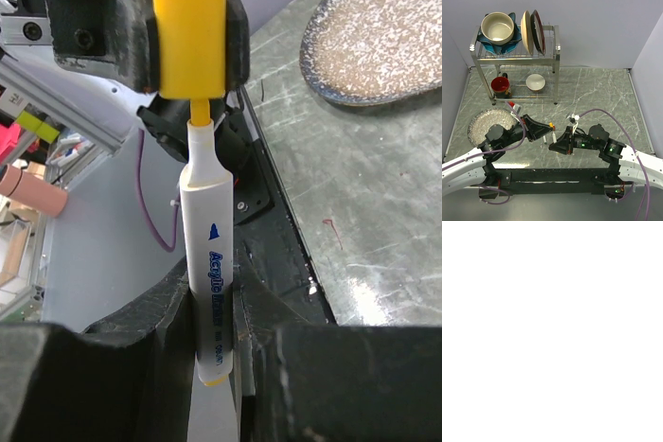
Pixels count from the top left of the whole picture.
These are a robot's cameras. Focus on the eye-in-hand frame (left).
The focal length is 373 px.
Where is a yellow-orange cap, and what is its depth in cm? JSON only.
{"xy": [191, 40], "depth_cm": 6.7}
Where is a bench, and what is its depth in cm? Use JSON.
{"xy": [392, 177], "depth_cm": 36.0}
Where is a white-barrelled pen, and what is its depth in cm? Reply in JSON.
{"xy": [207, 262], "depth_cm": 10.2}
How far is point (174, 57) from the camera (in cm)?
6.8
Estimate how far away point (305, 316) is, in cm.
35.2
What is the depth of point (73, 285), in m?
0.65
